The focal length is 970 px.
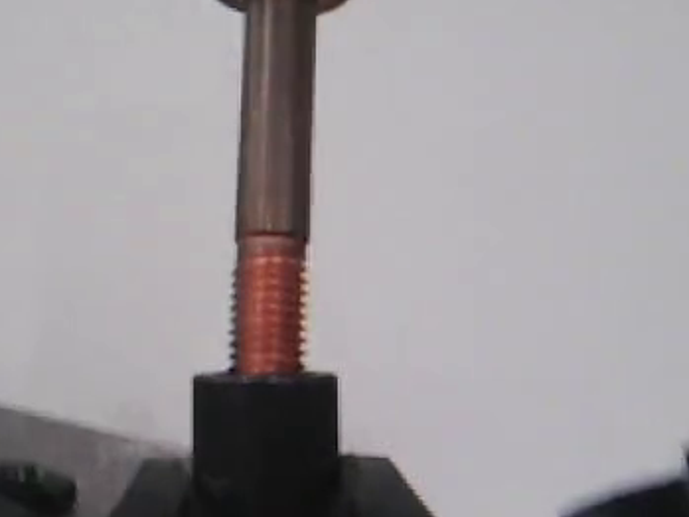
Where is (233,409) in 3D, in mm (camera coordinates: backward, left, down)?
(-109, 12, 17)

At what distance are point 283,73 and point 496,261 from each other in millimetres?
493

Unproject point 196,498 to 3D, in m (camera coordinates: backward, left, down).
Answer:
(-0.112, 0.017, 0.028)

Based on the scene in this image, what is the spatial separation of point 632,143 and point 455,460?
0.722 ft

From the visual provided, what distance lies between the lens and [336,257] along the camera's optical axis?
639mm

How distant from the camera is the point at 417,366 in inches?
24.67

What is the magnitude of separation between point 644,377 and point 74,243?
0.399m

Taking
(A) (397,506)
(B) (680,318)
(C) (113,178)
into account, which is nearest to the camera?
(A) (397,506)

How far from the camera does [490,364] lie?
0.611 metres

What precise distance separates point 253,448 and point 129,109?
23.72 inches

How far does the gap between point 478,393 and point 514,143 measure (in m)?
0.155

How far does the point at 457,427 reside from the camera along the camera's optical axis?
2.039 feet

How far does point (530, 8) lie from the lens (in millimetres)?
587

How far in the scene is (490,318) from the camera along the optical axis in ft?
1.999

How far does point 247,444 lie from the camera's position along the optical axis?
4.27 inches

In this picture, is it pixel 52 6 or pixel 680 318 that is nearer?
pixel 680 318

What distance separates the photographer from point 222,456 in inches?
4.30

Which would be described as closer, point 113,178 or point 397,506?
point 397,506

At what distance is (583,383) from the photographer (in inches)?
23.40

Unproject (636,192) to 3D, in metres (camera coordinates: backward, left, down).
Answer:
(-0.576, -0.165, -0.038)

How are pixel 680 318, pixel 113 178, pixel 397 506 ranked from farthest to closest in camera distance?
pixel 113 178, pixel 680 318, pixel 397 506

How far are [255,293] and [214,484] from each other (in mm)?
23

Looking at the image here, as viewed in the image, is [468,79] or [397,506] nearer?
[397,506]
